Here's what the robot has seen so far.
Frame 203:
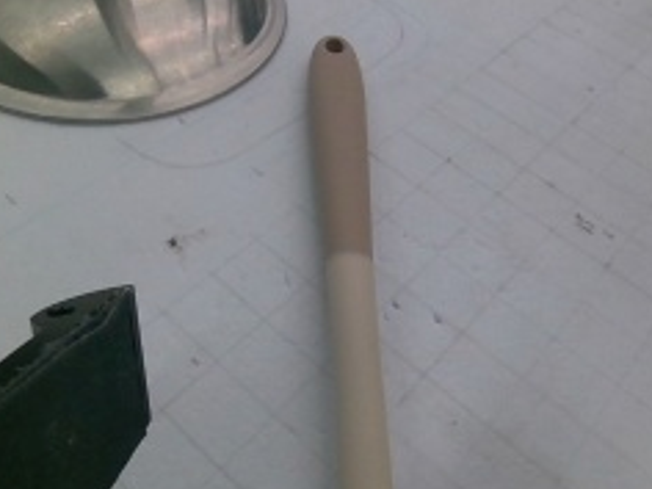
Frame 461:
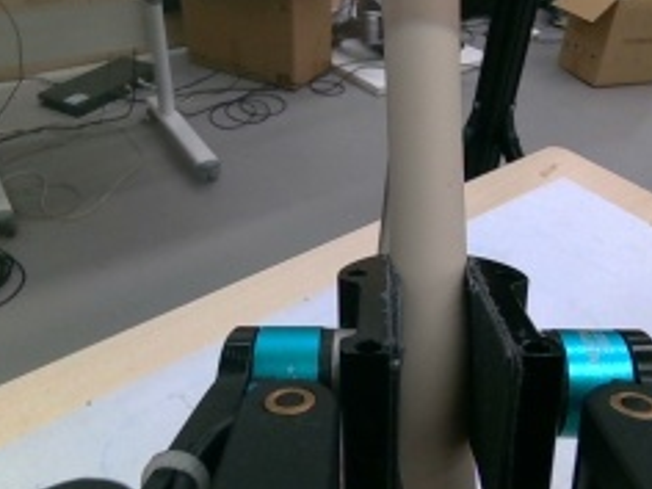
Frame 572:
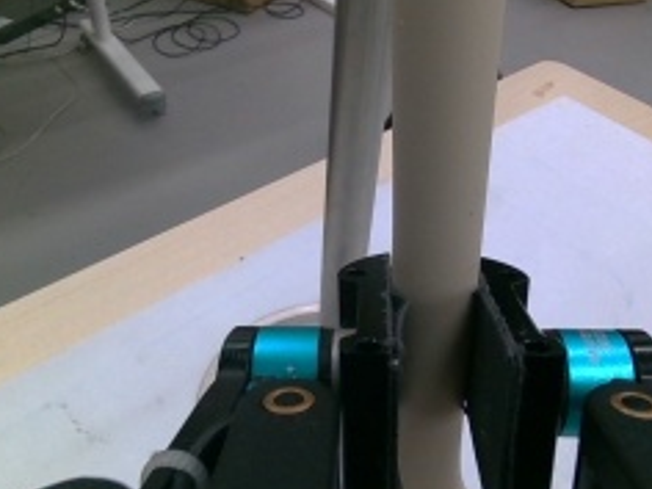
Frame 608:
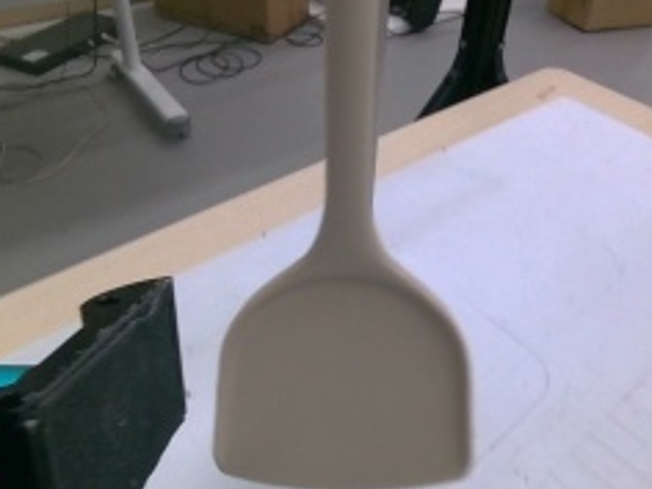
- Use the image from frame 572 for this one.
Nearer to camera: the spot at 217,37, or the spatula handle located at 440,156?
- The spatula handle located at 440,156, I think.
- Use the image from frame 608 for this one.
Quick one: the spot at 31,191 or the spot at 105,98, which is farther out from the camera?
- The spot at 105,98.
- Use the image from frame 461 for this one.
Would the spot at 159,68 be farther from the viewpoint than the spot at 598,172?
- yes
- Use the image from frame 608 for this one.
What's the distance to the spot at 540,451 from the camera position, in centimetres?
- Approximately 32.2 centimeters.
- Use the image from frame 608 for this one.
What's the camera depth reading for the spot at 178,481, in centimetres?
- About 30.6 centimeters from the camera.
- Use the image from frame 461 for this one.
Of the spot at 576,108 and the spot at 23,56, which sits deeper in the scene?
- The spot at 576,108 sits farther back.
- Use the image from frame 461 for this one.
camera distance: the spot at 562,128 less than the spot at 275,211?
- no
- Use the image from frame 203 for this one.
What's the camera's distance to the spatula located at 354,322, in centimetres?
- About 18.3 centimeters from the camera.
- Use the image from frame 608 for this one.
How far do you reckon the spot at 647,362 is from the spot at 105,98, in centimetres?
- Estimated: 181.6 centimeters.
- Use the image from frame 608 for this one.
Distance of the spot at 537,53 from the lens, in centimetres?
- About 237.8 centimeters.
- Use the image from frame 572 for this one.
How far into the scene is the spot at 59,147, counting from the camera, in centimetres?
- It's about 152.9 centimeters away.
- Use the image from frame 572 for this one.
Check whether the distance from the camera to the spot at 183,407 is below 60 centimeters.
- yes
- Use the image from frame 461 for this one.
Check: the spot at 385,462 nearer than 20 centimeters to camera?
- yes
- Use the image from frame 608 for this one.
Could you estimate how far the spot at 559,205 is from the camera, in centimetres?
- 49.7 centimeters, roughly.
